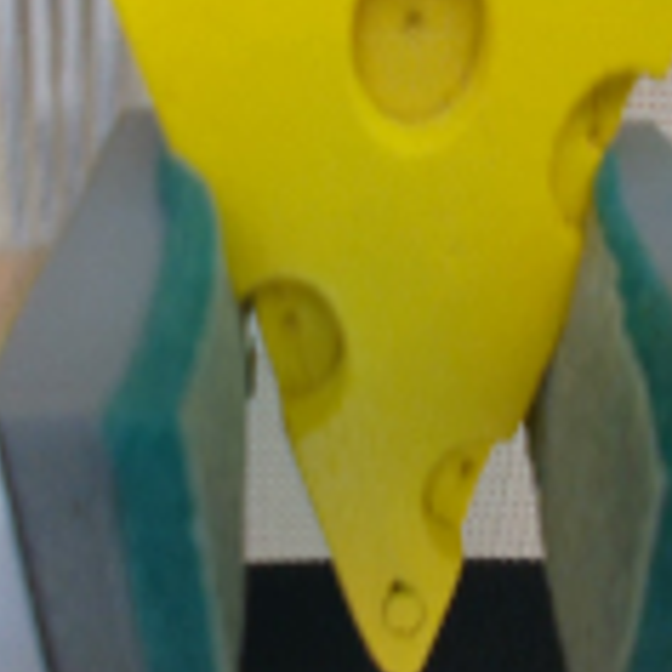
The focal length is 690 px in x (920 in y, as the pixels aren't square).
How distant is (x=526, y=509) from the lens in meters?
0.176

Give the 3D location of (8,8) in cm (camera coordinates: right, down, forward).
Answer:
(-6.8, -5.1, 14.5)

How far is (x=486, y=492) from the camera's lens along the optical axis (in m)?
0.176

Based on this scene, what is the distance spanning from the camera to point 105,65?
14.6cm

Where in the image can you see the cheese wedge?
[395, 230]

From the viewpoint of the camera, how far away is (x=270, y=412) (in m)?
0.171

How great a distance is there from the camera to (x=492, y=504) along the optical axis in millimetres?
177

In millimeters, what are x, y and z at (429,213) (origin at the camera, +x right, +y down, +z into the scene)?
(9, -9, 65)

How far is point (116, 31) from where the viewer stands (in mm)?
144

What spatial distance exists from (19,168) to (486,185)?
0.408ft

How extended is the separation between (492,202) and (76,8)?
4.37 inches

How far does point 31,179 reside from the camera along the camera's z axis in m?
0.155

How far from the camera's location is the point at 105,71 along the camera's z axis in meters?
0.147
